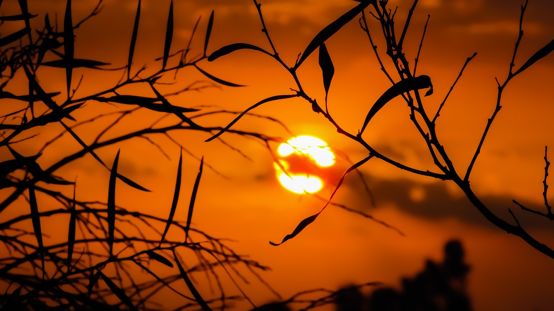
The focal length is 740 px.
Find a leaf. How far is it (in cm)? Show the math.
Pixel: (112, 204)
Endpoints: (110, 255), (118, 150)
Apparent span = sqrt((118 - 110)**2 + (255 - 150)**2) = 105 px
Physical span ~ 11.5 cm
Distance from the camera = focal length * physical span / apparent span = 740 * 11.5 / 105 = 81.0 cm
